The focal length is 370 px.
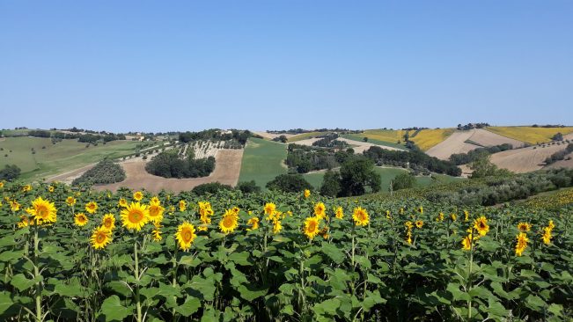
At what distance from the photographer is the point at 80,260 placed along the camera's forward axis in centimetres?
491

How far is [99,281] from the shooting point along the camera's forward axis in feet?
15.5

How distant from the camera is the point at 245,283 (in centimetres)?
506

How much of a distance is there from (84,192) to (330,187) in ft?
209

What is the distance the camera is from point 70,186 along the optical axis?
15.5m

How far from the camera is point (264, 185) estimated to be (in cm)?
7462

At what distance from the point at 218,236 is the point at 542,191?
146ft

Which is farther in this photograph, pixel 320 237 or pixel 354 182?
pixel 354 182

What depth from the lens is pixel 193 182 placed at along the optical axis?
7150cm

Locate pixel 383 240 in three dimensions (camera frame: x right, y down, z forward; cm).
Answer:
(157, 129, 596)

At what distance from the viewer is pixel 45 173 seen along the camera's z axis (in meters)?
77.4

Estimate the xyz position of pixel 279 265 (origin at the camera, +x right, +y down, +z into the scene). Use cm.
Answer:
(-10, 155, 547)

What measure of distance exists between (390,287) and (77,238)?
4.80 meters

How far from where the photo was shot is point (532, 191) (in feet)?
129

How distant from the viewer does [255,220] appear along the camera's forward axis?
6.16 metres

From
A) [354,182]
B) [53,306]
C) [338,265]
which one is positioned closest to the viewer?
[53,306]

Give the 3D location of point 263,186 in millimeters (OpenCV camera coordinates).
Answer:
(-4611, 5054, 74062)

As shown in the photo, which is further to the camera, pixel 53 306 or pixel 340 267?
pixel 340 267

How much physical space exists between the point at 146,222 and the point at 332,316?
2341 millimetres

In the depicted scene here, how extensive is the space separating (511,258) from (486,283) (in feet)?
2.67

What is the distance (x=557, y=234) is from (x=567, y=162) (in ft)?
296

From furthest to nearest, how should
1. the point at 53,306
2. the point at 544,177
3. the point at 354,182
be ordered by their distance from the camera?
the point at 354,182, the point at 544,177, the point at 53,306

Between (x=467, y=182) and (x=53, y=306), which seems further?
(x=467, y=182)
